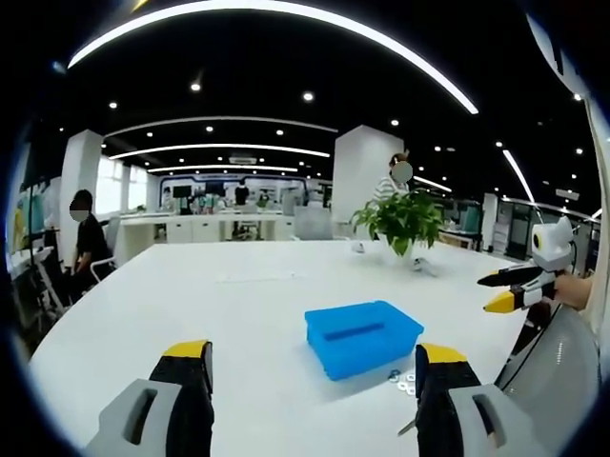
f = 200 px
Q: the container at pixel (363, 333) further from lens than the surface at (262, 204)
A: no
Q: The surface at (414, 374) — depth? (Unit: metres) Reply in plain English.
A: The range from the camera to the surface at (414, 374) is 0.235 m.
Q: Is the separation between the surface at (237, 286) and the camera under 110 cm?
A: yes
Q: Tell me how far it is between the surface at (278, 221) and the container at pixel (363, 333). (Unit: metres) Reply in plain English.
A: In the real scene, the surface at (278, 221) and the container at pixel (363, 333) are separated by 2.484 m, point to point.
